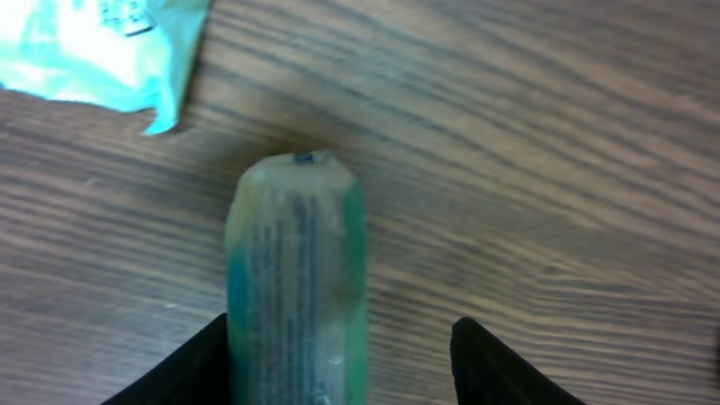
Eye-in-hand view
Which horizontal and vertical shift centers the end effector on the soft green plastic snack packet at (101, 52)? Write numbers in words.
Two inches left, three inches up
